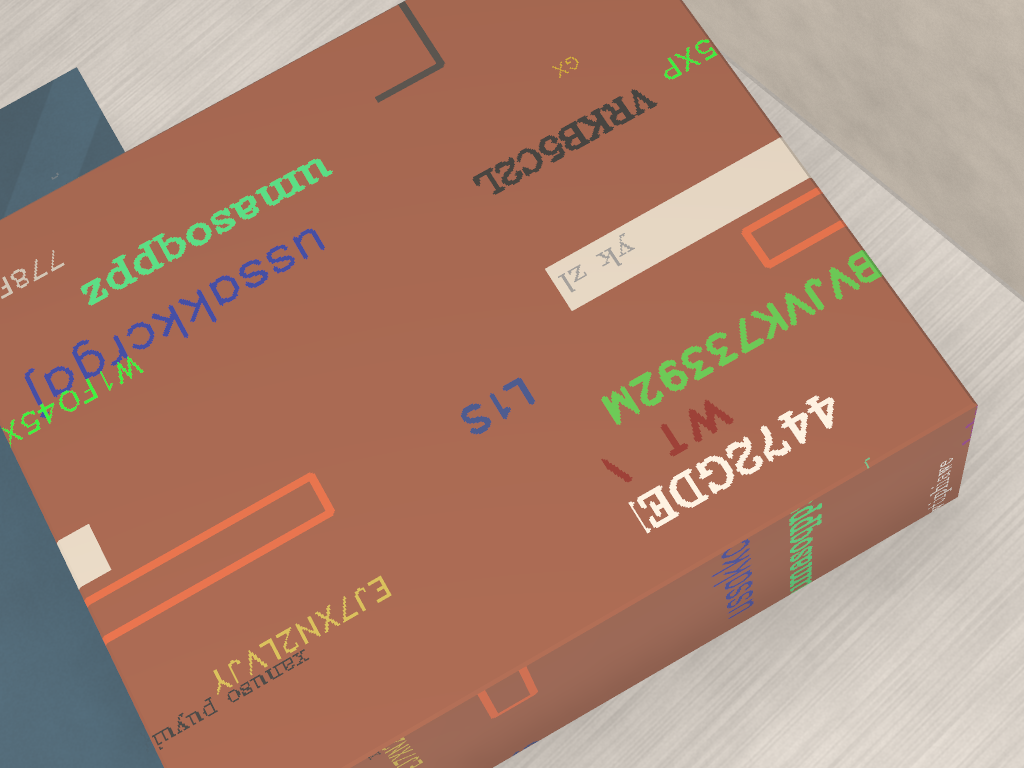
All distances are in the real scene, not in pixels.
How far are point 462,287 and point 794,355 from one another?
3.17 inches

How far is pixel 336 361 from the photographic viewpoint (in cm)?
47.6

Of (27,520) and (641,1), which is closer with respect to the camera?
(641,1)

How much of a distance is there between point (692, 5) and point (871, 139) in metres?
0.11

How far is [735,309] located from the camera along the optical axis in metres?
0.47

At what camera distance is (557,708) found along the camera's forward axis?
0.48 m

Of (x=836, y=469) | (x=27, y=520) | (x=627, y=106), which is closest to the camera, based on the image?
(x=836, y=469)

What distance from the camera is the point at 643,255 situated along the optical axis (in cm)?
47.7

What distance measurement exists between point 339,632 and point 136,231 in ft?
0.39

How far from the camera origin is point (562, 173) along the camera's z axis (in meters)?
0.49

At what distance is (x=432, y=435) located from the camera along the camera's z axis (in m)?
0.47

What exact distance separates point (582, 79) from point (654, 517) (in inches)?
4.59

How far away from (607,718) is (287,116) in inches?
6.72

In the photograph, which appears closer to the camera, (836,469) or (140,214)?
(836,469)

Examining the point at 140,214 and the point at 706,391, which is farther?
the point at 140,214

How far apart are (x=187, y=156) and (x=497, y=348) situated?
0.10m

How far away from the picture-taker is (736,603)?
48.6 centimetres

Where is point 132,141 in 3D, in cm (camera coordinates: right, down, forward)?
(-11.0, -7.0, 58.3)

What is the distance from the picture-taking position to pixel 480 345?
47.3cm

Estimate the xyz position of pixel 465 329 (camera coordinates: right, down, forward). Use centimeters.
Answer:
(-1.1, -1.3, 47.5)

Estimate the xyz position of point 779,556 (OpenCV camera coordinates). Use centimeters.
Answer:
(6.3, 4.1, 47.1)

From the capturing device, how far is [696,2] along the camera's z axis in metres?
0.88

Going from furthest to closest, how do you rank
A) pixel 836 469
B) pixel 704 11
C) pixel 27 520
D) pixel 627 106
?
pixel 704 11 > pixel 27 520 > pixel 627 106 > pixel 836 469
